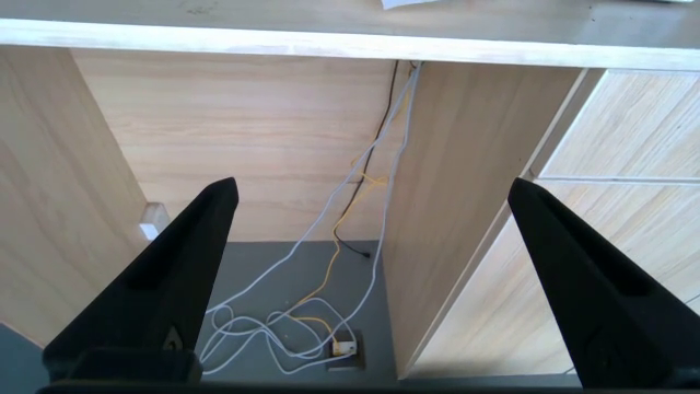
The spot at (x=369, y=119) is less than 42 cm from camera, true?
No.
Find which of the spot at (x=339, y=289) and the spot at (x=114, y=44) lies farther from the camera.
The spot at (x=339, y=289).
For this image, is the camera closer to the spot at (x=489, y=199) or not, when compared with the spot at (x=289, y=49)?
No.
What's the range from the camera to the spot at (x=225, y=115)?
97.6 cm.
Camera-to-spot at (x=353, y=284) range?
130.1 cm.
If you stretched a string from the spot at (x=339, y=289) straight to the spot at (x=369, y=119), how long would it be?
61.3 cm.
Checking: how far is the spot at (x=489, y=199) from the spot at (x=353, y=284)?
84.0 cm.
